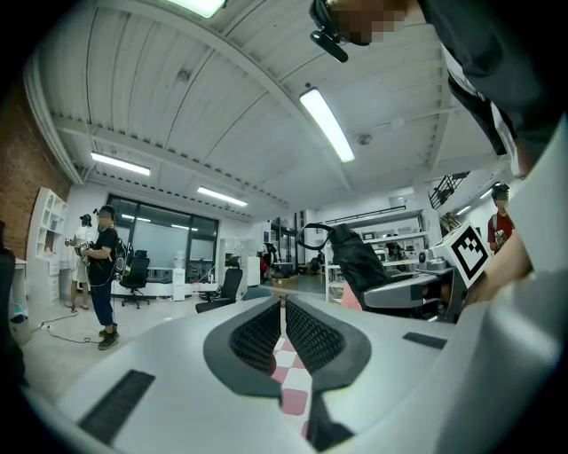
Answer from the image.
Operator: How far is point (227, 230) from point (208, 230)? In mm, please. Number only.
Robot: 697
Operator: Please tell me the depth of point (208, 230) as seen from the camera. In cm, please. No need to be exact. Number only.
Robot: 436
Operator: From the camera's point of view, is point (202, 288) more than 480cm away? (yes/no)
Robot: No.
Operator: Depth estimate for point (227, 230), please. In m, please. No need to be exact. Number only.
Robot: 4.72
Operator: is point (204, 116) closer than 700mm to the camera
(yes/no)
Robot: No.
